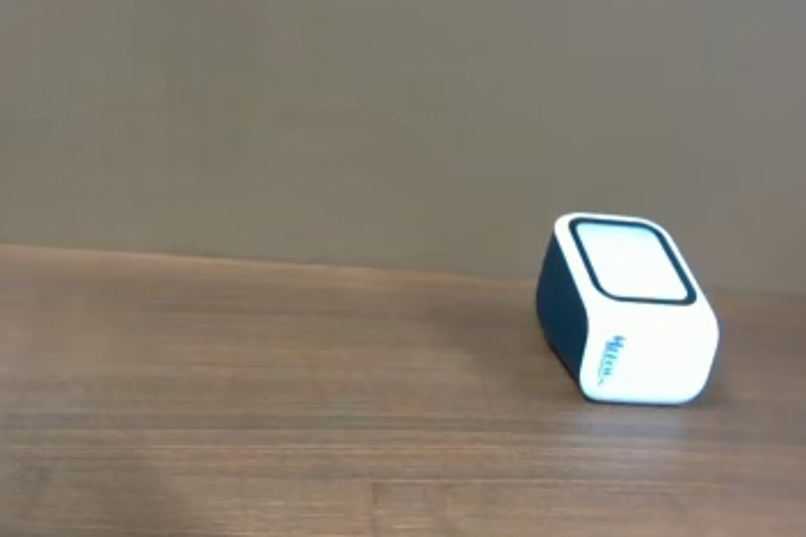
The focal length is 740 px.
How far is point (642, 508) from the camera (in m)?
0.39
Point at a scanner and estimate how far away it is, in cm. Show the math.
Position in the image: (626, 309)
Endpoints: (538, 304), (716, 315)
Size in the image = sqrt((716 - 538)^2 + (315 - 304)^2) = 178 px
Physical size: about 11.4 cm
Distance = focal length * physical size / size in the image = 740 * 11.4 / 178 = 47.4 cm
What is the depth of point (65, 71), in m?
0.55
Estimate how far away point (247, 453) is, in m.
0.40
